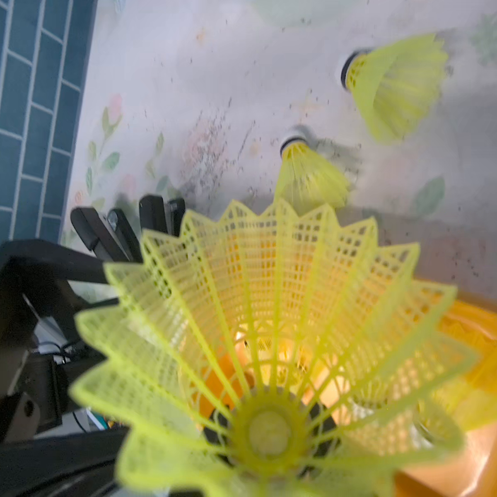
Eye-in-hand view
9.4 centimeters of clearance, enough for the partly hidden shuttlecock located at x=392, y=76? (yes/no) yes
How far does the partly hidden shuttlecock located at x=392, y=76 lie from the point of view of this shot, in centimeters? 21.0
